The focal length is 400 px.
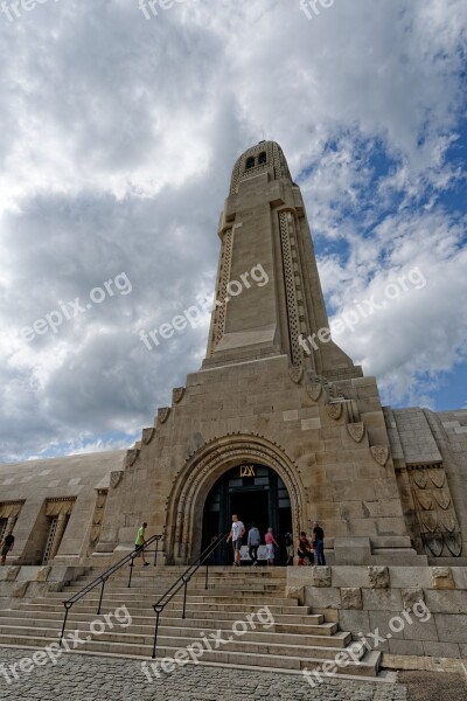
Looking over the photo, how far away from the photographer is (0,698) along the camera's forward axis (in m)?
5.33

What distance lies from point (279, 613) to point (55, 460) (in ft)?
53.6

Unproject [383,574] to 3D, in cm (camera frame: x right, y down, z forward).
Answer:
(298, 444, 796)

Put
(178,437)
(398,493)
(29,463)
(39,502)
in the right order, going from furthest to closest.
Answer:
(29,463) → (39,502) → (178,437) → (398,493)

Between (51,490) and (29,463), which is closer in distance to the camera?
(51,490)

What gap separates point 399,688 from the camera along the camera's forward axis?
17.5ft

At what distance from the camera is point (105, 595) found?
32.0 feet

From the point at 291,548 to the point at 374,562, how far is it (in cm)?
316

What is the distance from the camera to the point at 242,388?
1420 centimetres

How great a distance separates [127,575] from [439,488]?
9277mm

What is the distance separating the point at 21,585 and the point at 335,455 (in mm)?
9293

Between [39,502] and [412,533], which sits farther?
[39,502]

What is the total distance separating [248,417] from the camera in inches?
531

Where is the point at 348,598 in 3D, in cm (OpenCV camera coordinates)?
(227, 489, 790)

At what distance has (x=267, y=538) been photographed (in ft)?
37.3

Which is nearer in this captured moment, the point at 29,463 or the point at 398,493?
the point at 398,493

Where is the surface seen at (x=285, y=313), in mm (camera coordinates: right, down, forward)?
(2321, -1643, 17906)

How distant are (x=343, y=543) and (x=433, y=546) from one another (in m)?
2.70

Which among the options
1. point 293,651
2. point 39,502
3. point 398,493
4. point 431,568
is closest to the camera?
point 293,651

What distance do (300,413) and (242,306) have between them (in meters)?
7.12

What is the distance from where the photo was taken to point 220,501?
1373 cm

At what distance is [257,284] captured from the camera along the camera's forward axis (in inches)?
740

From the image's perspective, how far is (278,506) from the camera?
13.0 m
